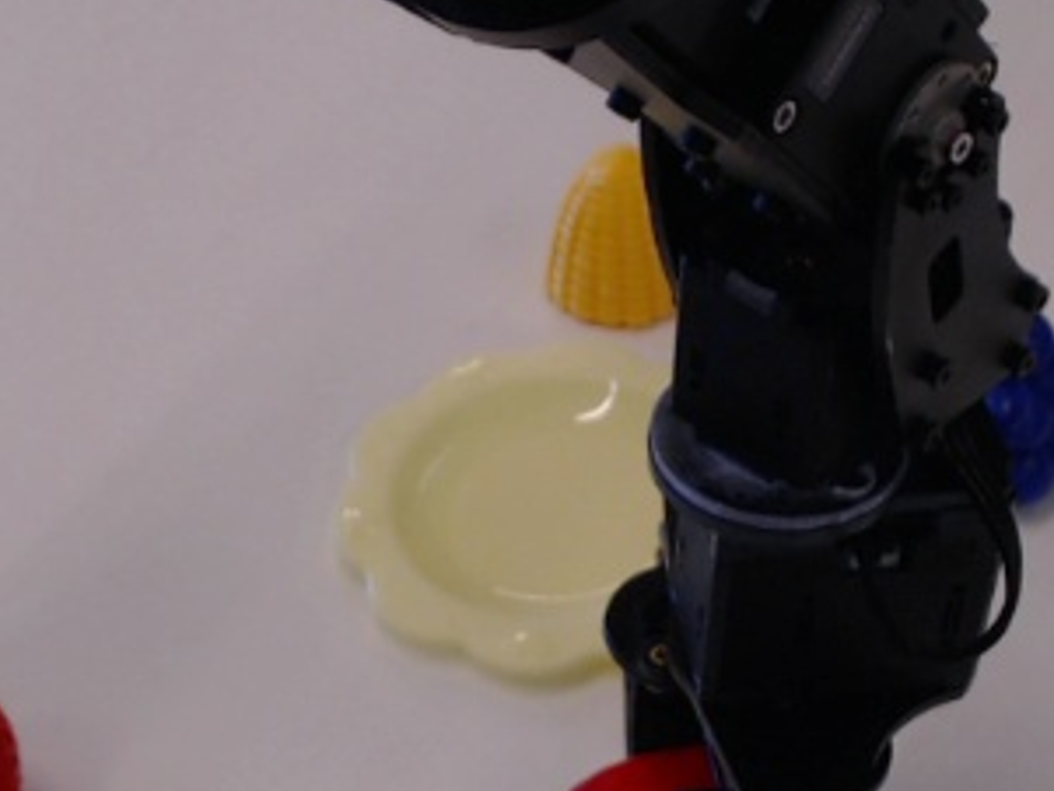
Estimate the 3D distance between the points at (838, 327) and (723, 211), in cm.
3.6
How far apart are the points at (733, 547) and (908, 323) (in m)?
0.05
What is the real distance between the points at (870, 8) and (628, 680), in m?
0.17
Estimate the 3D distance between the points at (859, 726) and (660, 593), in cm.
5.5
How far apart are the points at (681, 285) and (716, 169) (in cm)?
4.1
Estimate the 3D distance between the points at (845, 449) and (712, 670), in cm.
4.8
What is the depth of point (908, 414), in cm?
30.3
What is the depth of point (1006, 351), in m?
0.32
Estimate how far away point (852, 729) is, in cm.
34.4
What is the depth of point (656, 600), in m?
0.38
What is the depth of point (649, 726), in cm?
40.0
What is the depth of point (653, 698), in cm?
39.4
